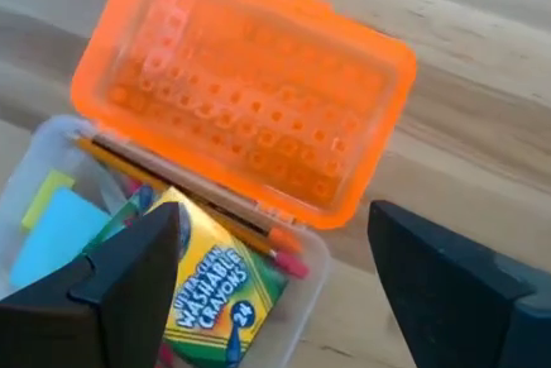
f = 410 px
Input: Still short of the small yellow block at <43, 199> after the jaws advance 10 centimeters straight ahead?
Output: yep
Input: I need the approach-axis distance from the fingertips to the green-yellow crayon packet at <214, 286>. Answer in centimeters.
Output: 10 centimeters
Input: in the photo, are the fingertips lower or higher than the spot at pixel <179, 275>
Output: higher
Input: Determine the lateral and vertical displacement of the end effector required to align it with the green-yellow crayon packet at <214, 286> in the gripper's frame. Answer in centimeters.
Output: left by 3 centimeters; down by 11 centimeters
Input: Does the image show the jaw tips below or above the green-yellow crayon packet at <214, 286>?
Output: above
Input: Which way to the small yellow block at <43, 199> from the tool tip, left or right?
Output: left
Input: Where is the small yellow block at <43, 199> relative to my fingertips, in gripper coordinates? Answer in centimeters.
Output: left by 15 centimeters; down by 8 centimeters; forward by 17 centimeters
